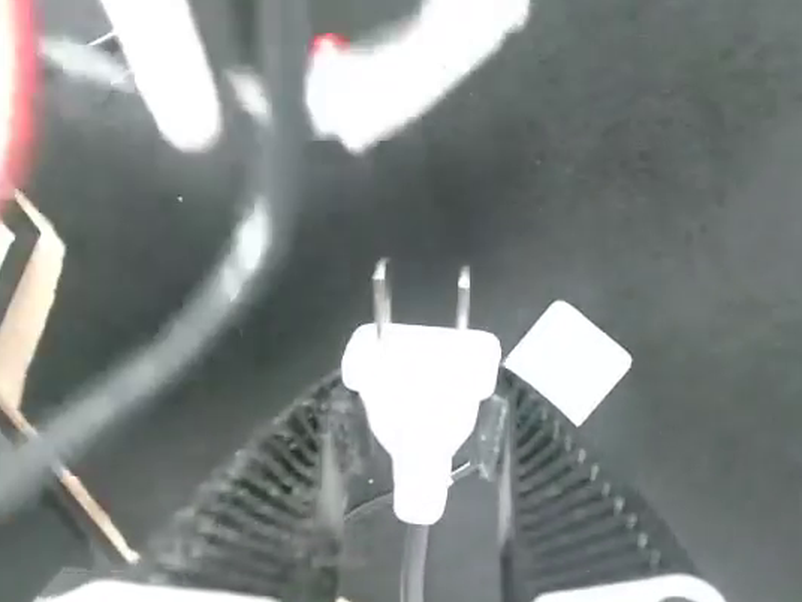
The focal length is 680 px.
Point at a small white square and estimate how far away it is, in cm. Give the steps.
Pixel: (567, 358)
Edge pixels: (529, 328), (608, 393)
Size in pixels = sqrt((608 - 529)**2 + (393 - 328)**2) = 102 px
Actual size ~ 3.7 cm
Distance from the camera = focal length * actual size / size in pixels = 680 * 3.7 / 102 = 24.7 cm
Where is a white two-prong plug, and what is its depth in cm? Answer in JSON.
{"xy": [421, 387], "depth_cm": 12.3}
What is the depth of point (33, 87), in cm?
21.2
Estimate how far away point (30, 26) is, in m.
0.208
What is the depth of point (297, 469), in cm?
10.1
